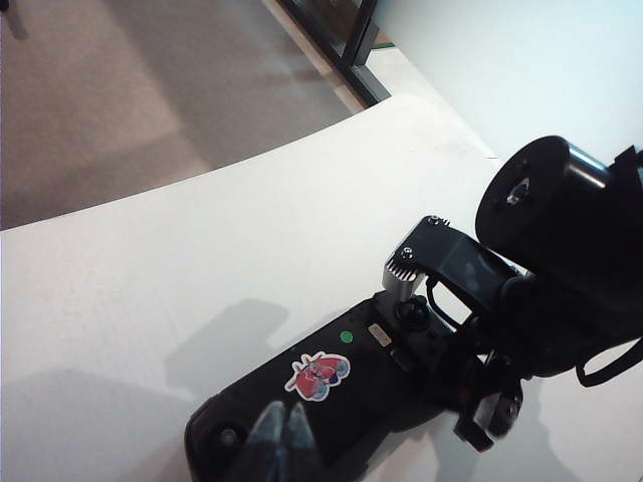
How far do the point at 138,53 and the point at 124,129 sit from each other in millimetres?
371

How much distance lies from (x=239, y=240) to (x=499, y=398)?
0.807 ft

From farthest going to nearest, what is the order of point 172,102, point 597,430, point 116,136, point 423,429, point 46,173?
point 172,102 → point 116,136 → point 46,173 → point 597,430 → point 423,429

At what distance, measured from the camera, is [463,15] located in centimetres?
135.0

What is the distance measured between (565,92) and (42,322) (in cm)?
124.8

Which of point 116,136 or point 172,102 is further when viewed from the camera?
point 172,102

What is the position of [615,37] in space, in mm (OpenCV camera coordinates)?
(649, -467, 1039)

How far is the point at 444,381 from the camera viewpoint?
340 millimetres

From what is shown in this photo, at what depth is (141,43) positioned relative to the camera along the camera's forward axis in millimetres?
1622

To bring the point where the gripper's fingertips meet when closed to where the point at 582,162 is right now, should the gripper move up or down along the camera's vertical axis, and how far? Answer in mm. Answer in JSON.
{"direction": "up", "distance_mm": 76}

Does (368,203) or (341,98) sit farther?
(341,98)

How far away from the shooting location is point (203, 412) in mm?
287

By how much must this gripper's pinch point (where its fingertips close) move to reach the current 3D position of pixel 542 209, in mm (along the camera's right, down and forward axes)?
(112, -54, 126)

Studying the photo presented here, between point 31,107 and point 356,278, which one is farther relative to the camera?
point 31,107

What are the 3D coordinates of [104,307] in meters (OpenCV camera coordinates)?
(-0.168, 0.049, 0.342)

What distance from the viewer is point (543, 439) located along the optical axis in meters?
0.388

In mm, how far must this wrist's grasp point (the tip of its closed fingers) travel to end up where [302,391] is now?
234

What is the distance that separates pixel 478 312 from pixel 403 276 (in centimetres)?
5.6

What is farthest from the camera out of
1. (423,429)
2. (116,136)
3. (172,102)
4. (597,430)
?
(172,102)

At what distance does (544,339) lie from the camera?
0.287 meters

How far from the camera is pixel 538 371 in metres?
0.304

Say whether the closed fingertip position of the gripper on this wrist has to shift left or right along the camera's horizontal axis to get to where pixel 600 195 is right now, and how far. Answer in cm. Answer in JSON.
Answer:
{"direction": "right", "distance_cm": 13.4}

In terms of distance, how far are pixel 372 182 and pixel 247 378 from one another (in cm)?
27.1

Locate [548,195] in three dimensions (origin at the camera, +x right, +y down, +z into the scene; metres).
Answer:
(0.104, -0.023, 0.220)

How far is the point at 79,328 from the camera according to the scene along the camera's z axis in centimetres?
32.8

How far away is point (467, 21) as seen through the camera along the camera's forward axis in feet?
4.416

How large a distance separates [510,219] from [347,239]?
0.225 m
